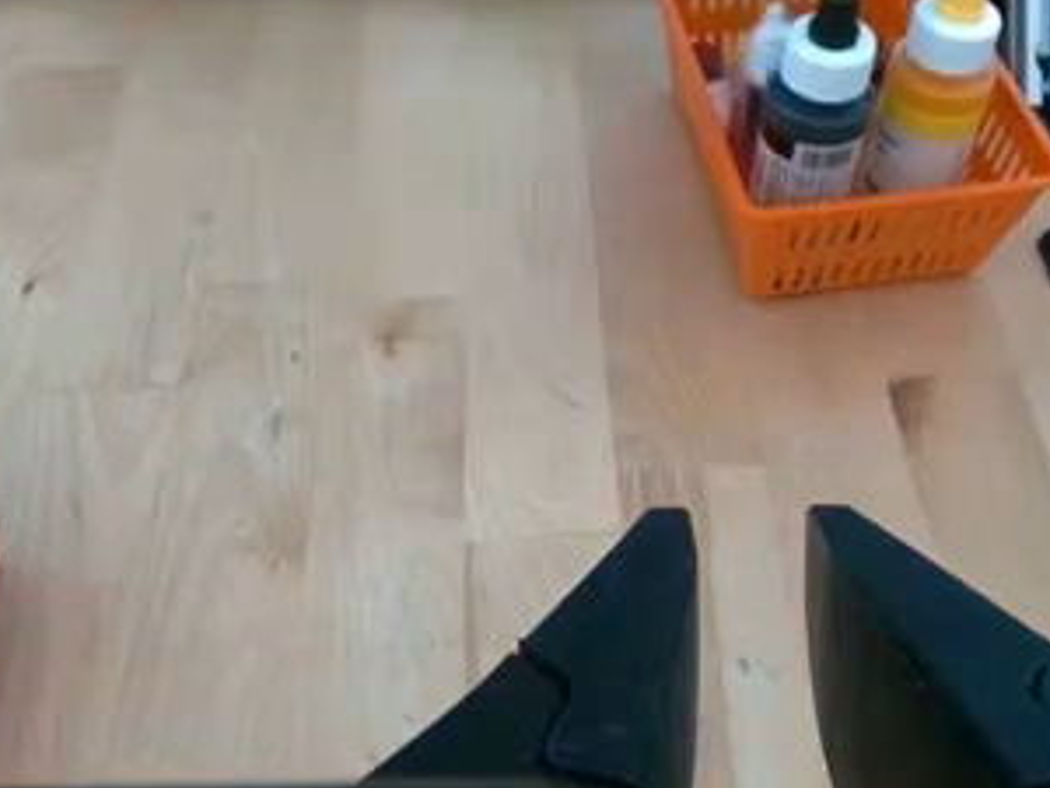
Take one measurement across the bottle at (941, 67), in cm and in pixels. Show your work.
Physical size: about 3.2 cm
Opposite edges: (896, 52), (992, 84)
Size in pixels = sqrt((992 - 896)^2 + (84 - 52)^2) = 101 px
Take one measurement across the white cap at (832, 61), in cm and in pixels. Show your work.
Physical size: about 2.7 cm
Opposite edges: (786, 55), (873, 67)
Size in pixels = sqrt((873 - 786)^2 + (67 - 55)^2) = 88 px
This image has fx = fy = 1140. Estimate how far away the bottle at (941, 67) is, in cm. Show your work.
Depth = focal length * physical size / size in pixels = 1140 * 3.2 / 101 = 36.1 cm
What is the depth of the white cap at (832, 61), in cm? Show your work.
Depth = focal length * physical size / size in pixels = 1140 * 2.7 / 88 = 35.0 cm
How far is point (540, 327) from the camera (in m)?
0.395
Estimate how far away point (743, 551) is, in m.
0.344
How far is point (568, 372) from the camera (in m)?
0.383
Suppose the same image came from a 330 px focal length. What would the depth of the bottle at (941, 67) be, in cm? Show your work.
Depth = focal length * physical size / size in pixels = 330 * 3.2 / 101 = 10.5 cm
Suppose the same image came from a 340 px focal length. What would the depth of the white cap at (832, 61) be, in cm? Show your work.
Depth = focal length * physical size / size in pixels = 340 * 2.7 / 88 = 10.4 cm
